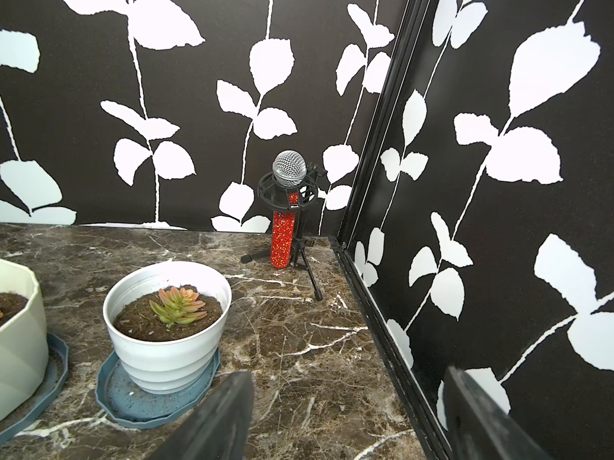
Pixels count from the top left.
the microphone located at (288,168) depth along approach from the gripper tips (mm):
336
required lateral move for the red sequinned handle:
left
forward distance from the jaw tips along the gripper's pointing direction to the red sequinned handle (mm):
373
the black tripod stand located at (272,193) distance (gripper tips) (mm):
363
forward distance from the jaw tips along the gripper's pointing direction to the white ribbed pot located at (162,366) (mm):
135
